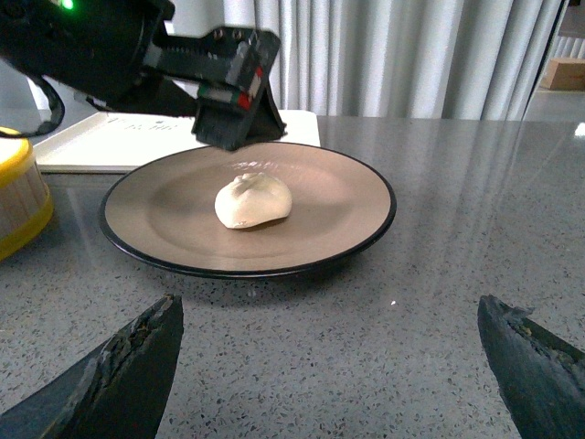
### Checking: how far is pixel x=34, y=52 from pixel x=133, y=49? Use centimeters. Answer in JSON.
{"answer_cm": 4.6}

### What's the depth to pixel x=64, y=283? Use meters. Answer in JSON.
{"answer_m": 0.260}

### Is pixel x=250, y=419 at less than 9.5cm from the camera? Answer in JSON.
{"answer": false}

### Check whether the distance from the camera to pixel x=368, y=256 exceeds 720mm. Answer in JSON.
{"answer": false}

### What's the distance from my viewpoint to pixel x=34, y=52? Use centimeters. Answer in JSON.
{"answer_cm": 17.3}

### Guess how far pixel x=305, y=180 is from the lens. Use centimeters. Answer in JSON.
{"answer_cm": 34.9}

